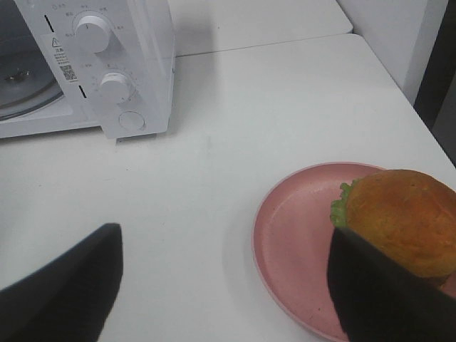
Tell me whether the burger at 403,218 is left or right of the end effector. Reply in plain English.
right
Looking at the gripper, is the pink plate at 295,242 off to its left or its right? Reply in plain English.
From what I can see, right.
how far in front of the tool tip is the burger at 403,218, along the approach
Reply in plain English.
0.134 m along the approach axis.
